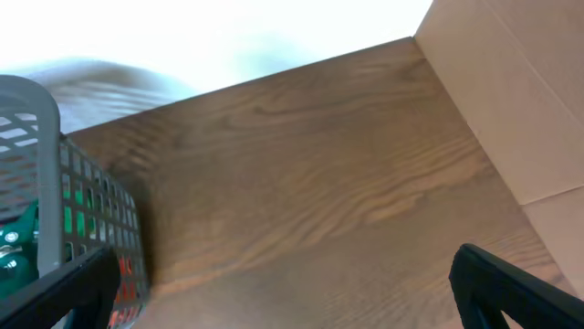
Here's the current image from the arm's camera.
Input: distance camera pixel [397, 177]
(A) 263 mm
(B) 127 mm
(C) 544 mm
(D) 61 mm
Output: C
Input: For this image, is the camera closer to pixel [290, 218] or not, when compared with pixel [310, 90]?
(A) No
(B) Yes
Output: B
Input: What's the as-the-crow-flies distance from pixel [312, 63] to pixel [397, 177]?
(A) 207 mm
(B) 297 mm
Output: B
